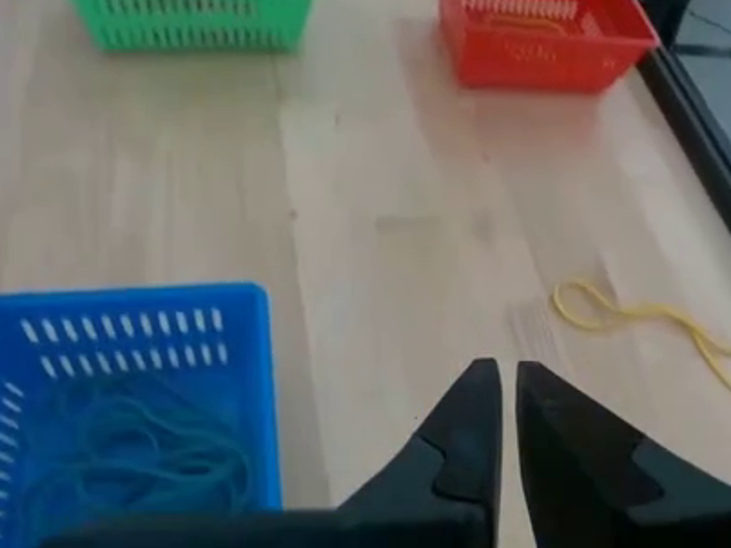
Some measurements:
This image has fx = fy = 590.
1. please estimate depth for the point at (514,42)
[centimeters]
Roughly 39.3 centimeters from the viewpoint.
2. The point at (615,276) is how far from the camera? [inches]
The point at (615,276) sits about 13.9 inches away.
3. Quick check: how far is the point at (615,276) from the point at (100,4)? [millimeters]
Roughly 348 millimeters in a straight line.
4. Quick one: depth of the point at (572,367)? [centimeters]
Maybe 31.5 centimeters.
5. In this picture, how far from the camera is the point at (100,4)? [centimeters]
I'd say 36.7 centimeters.
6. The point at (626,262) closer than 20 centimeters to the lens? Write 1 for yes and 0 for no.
0
